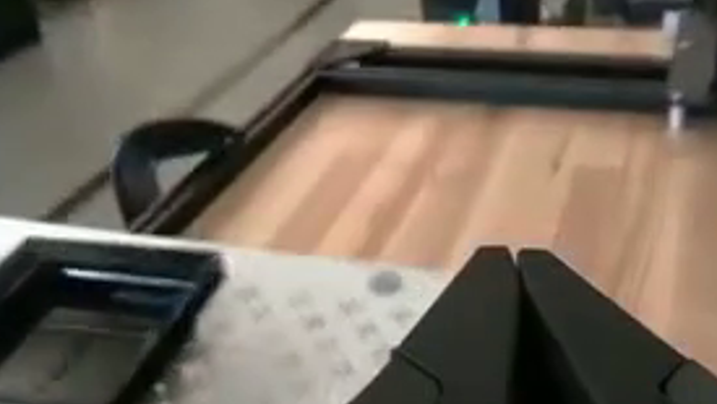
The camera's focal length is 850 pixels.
Q: How far off is pixel (x=131, y=118) from whoever took this picture? Round it.
A: around 293cm
Q: How far from the camera would you say pixel (x=405, y=1) is? Round it.
A: around 368cm
Q: what depth is pixel (x=173, y=202) at
Round it.
A: around 61cm
Q: Please report the distance between the lens and pixel (x=715, y=1). Round it.
A: around 61cm
Q: what is the distance from camera to pixel (x=147, y=89) minus the distance to pixel (x=209, y=306)
Round it.
A: around 289cm
